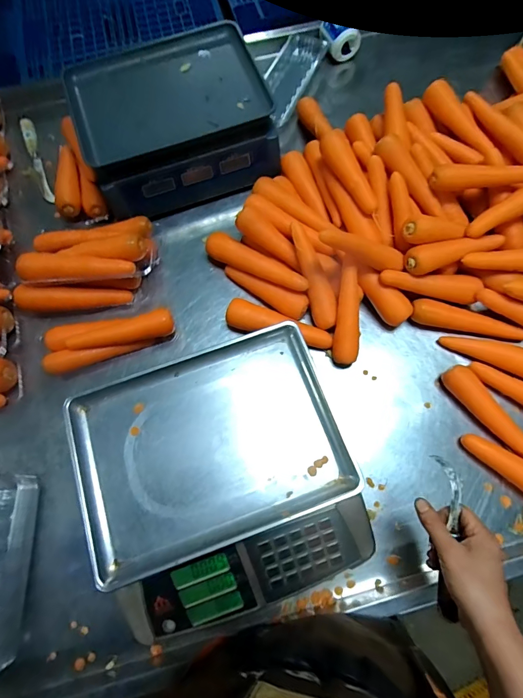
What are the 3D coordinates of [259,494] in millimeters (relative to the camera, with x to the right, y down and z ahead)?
(-2, 183, 468)

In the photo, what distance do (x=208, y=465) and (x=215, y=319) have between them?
0.27 metres

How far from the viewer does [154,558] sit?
17.40 inches

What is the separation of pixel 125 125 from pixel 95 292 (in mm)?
291

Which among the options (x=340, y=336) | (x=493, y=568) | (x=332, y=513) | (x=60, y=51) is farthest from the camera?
(x=60, y=51)

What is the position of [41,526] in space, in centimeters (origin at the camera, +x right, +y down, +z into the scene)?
(-33.9, 27.3, 57.4)

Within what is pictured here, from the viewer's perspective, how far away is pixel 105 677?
0.51 m

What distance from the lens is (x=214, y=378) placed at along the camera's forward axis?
52.4 centimetres

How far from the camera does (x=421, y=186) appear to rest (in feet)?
2.02

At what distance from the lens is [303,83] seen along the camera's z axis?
0.81m

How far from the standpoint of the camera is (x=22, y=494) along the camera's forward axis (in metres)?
0.53

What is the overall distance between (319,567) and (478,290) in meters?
0.50

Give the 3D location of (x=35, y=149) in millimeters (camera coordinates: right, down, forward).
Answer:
(-472, -416, 774)

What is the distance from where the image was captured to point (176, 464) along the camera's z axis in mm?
488

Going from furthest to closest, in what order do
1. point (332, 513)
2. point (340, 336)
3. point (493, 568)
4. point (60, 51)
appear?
point (60, 51), point (340, 336), point (332, 513), point (493, 568)

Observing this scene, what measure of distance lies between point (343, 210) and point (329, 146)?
0.366 ft

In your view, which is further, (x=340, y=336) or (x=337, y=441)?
(x=340, y=336)

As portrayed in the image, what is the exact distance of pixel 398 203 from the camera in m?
0.60

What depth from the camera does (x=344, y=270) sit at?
0.60 m

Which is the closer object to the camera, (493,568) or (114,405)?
(493,568)

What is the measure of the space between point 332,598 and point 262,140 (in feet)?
2.44

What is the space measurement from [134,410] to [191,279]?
288mm

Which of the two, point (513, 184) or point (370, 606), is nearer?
point (370, 606)
